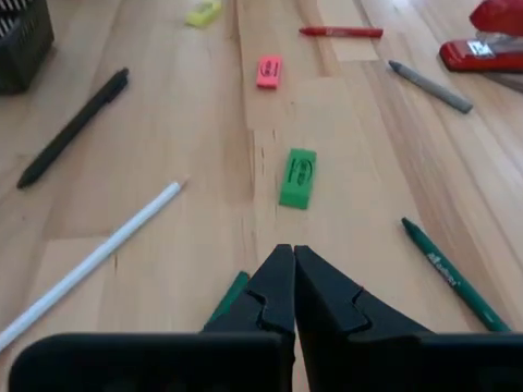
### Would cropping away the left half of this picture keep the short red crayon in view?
Yes.

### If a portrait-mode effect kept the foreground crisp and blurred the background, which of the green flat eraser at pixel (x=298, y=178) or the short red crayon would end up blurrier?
The short red crayon.

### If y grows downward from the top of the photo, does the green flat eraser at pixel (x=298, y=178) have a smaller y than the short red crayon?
No.

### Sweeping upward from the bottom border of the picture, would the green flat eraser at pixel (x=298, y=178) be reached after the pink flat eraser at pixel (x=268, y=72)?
No.

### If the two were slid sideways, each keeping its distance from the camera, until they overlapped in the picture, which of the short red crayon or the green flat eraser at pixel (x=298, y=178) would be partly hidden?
The short red crayon.

